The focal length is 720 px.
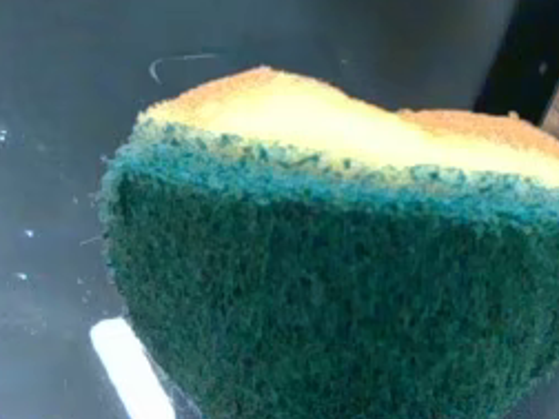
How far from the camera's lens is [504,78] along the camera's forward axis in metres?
0.223

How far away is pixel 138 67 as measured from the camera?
0.744 feet

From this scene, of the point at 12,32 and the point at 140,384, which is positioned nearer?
the point at 12,32

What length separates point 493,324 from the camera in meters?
0.063

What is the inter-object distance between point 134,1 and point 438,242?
0.183 m

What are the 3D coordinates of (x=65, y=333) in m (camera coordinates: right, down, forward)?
(-0.070, 0.041, 0.243)

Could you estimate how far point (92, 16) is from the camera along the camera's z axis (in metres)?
0.224

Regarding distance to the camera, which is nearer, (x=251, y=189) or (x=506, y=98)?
(x=251, y=189)

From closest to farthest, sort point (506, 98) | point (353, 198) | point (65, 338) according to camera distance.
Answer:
point (353, 198), point (506, 98), point (65, 338)

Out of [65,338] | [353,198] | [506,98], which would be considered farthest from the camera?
[65,338]

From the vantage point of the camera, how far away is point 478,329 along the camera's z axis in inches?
2.49

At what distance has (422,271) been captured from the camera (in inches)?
2.42

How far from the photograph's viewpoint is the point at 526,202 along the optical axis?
2.45 inches

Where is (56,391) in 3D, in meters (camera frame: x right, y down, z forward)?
(-0.074, 0.061, 0.247)

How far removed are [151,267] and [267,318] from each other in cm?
1.2

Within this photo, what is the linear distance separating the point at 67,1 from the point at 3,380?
0.124m

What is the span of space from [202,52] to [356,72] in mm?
47

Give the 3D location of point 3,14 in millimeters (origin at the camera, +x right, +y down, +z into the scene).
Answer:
(-80, -57, 224)

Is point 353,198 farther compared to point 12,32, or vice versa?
point 12,32

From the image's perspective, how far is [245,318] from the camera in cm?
6.6

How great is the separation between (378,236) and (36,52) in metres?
0.190

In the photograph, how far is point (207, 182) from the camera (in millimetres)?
64
